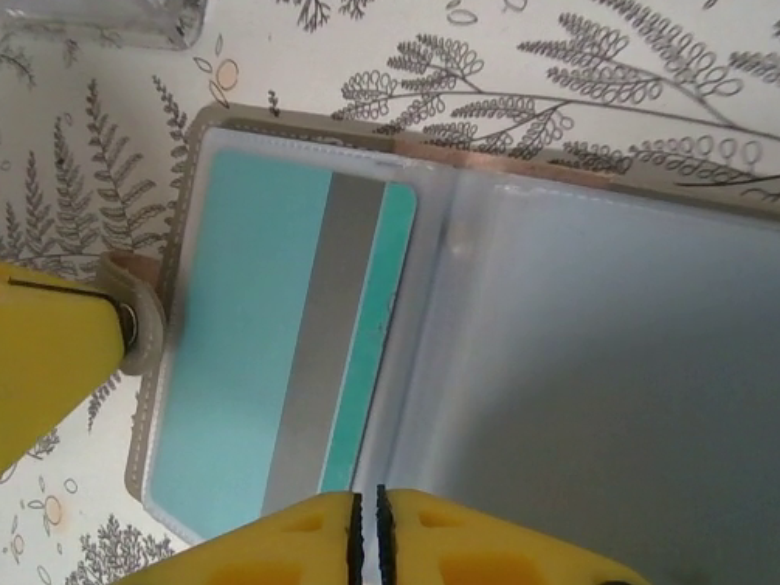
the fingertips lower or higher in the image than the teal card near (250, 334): Lower.
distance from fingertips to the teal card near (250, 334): 5 cm.
